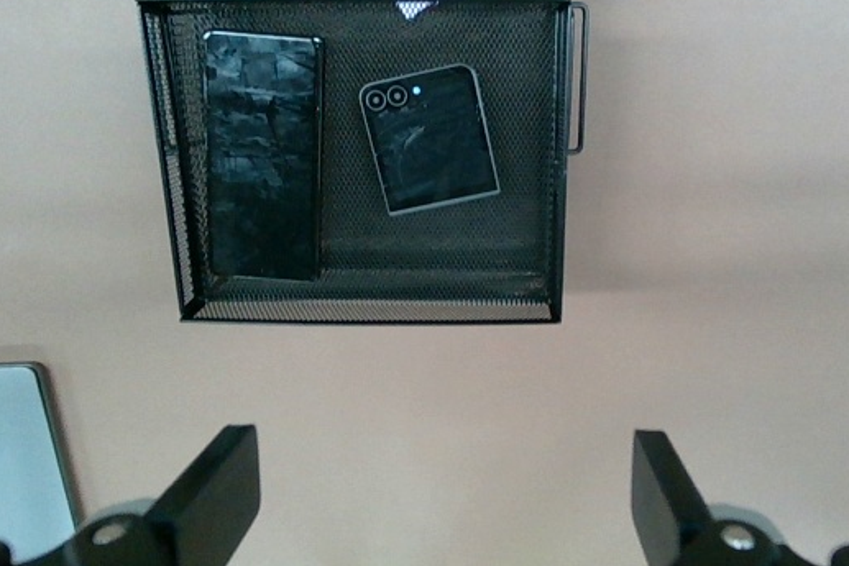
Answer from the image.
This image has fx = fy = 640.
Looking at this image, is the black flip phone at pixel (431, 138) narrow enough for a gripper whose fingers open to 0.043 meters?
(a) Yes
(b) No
b
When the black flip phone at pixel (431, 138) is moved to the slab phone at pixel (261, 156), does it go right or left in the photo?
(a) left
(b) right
a
